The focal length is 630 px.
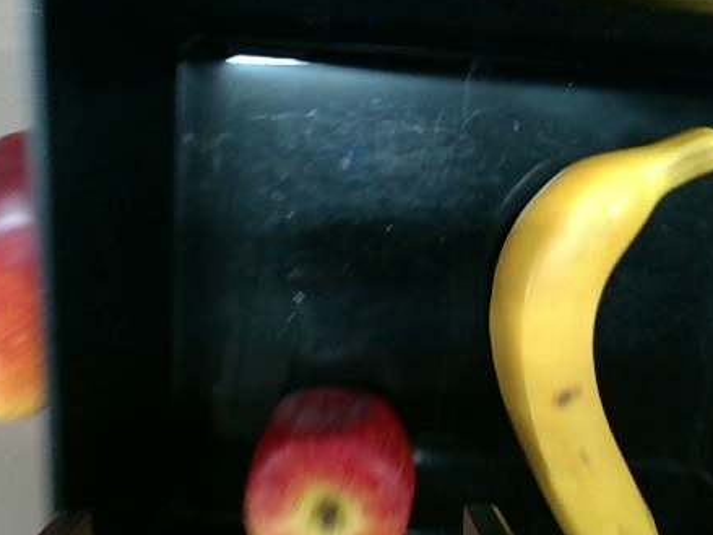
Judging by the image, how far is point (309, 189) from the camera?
262 mm

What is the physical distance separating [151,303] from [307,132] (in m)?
0.093

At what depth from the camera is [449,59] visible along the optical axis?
250mm

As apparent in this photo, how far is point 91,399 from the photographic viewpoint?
20.5 centimetres

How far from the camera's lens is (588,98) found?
254mm

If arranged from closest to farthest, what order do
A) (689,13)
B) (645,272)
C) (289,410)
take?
(689,13) < (289,410) < (645,272)

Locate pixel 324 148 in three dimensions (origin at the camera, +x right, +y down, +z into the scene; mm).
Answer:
(-14, -48, 259)

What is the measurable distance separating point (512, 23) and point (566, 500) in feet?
0.583

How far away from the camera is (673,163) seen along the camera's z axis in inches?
9.16

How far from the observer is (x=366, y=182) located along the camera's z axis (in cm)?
26.2

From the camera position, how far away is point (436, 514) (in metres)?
0.293

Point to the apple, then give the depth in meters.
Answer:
[330,487], 0.221 meters

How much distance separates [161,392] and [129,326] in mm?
50

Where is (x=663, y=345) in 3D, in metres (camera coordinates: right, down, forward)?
(0.131, 0.034, 0.276)

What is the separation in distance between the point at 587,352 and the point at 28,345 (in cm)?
20.8

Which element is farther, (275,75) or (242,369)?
(242,369)

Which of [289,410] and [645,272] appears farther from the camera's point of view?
[645,272]

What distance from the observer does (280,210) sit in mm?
264
